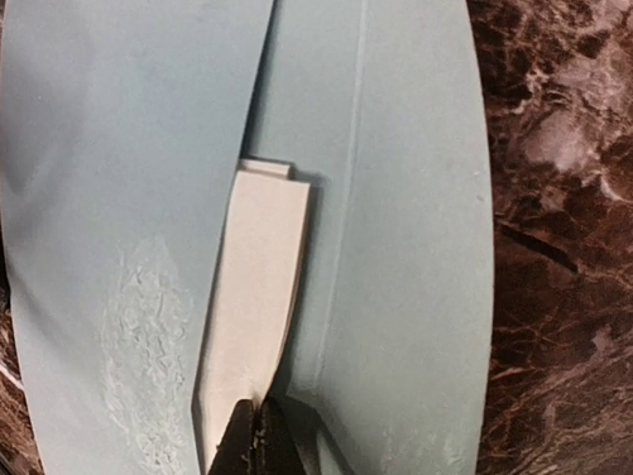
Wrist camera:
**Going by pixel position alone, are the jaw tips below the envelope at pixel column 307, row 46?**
Yes.

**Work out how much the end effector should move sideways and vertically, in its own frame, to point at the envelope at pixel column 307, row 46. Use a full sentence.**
It's 0.9 centimeters to the right and 7.9 centimeters up in the gripper's frame.

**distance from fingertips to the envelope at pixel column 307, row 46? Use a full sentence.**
Distance from the claw tips to the envelope at pixel column 307, row 46 is estimated at 8.2 centimeters.

